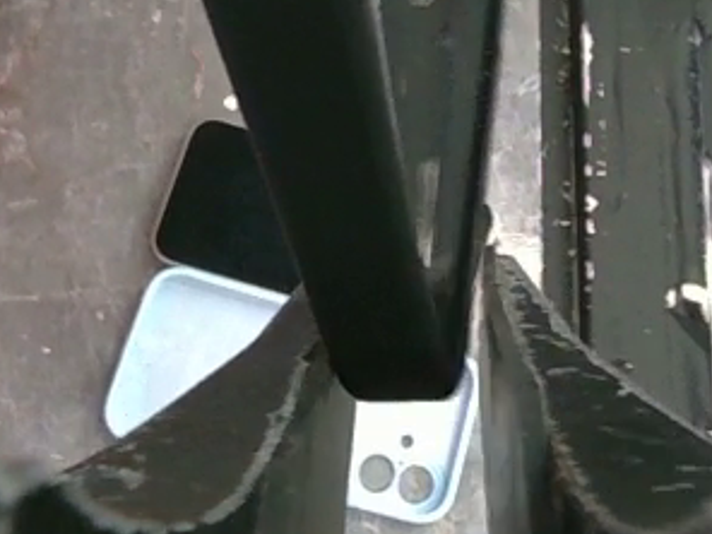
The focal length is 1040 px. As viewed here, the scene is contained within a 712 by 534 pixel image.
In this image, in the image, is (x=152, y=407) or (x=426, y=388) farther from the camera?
(x=152, y=407)

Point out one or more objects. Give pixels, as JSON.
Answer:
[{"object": "glossy phone", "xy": [455, 51]}]

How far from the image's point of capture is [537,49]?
0.52 m

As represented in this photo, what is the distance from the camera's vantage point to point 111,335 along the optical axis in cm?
46.3

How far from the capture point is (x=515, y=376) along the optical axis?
0.366 ft

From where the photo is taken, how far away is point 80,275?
46.6 centimetres

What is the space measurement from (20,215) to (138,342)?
0.08m

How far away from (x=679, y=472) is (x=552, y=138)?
44.5 centimetres

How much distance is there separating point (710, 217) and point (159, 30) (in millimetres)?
282

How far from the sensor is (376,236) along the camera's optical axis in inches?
3.71

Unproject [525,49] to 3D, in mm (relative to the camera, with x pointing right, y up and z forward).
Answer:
(86, 111, 515)

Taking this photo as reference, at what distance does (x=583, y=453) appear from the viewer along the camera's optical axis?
0.270ft

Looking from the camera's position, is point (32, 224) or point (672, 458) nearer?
point (672, 458)

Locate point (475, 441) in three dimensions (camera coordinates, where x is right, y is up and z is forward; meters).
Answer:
(0.054, -0.077, 0.472)

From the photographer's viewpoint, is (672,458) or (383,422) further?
(383,422)

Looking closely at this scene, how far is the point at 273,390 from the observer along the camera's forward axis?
0.323 ft

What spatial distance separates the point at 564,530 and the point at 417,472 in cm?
39.3

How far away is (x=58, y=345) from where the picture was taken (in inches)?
18.09
